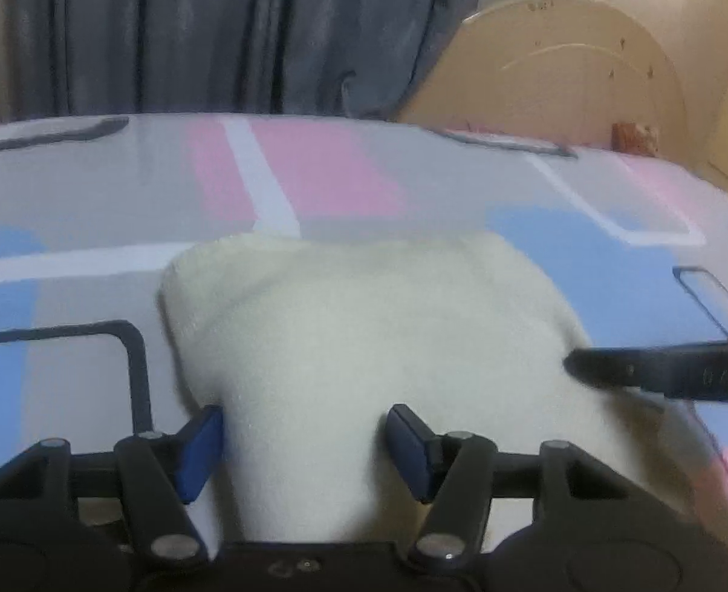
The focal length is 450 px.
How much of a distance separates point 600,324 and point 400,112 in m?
1.187

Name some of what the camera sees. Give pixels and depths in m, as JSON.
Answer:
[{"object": "small cream garment", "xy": [369, 337], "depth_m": 0.169}, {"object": "bedsheet", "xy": [19, 192], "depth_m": 0.228}]

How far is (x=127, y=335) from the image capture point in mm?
178

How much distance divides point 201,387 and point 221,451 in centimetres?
2.7

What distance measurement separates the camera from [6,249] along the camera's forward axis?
0.191 m

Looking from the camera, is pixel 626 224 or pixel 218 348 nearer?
pixel 218 348

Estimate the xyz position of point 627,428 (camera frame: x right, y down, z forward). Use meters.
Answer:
(0.140, 0.066, 0.200)

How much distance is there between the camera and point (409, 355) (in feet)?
0.574

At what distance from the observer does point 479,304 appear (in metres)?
0.213

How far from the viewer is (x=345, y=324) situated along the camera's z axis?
0.547 ft

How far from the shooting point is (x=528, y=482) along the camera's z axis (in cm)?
9.4

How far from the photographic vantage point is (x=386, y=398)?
154 millimetres

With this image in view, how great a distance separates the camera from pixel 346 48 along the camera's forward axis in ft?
3.496

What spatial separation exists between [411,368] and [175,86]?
112.2 centimetres

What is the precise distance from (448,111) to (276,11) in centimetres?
63.1

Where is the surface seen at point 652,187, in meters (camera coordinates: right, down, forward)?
(0.423, -0.157, 0.546)

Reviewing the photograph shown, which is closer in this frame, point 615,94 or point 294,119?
point 294,119

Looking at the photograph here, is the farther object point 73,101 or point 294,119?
point 73,101
